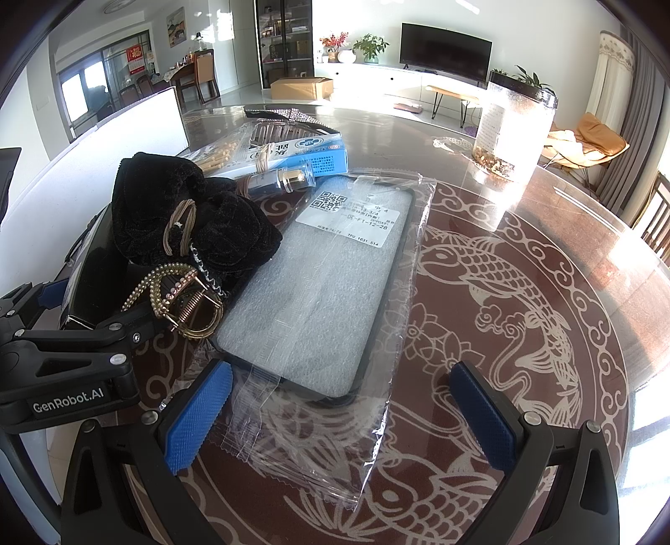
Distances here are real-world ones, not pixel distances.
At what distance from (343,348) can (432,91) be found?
212.0 centimetres

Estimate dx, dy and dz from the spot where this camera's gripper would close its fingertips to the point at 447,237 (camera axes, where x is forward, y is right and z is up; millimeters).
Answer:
(44, 76, 72)

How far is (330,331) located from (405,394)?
47 mm

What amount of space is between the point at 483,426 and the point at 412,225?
4.50 inches

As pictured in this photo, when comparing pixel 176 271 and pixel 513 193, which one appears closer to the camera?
pixel 176 271

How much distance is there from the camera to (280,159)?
16.8cm

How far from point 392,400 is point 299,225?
0.110 metres

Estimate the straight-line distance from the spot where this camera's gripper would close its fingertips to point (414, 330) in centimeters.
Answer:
4.0

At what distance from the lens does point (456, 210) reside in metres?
0.194

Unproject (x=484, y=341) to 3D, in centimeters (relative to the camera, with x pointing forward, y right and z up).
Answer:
(12.6, 8.0, -3.1)

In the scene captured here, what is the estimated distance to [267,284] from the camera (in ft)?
0.410

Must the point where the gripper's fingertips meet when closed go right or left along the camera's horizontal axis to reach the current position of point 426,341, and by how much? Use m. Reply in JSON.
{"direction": "right", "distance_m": 0.043}

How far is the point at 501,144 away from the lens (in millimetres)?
203

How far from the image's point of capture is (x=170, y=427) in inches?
2.21

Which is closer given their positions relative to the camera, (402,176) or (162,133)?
(402,176)

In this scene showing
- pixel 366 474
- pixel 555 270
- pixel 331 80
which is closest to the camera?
pixel 366 474

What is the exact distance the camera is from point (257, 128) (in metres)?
0.173

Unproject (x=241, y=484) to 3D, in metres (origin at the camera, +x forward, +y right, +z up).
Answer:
(0.084, -0.045, -0.089)

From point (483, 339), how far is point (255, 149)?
0.667 ft

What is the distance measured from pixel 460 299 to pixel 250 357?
119mm

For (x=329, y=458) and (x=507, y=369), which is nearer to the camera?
(x=329, y=458)

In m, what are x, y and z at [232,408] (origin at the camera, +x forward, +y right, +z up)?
(0.106, -0.053, -0.059)

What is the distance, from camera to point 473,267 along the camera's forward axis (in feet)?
0.517

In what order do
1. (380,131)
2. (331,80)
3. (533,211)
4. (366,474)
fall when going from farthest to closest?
(331,80)
(380,131)
(533,211)
(366,474)

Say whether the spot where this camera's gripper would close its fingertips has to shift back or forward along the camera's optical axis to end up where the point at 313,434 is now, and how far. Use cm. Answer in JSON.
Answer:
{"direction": "back", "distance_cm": 2.8}

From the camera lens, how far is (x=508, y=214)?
19.6 cm

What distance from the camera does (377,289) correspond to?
0.397ft
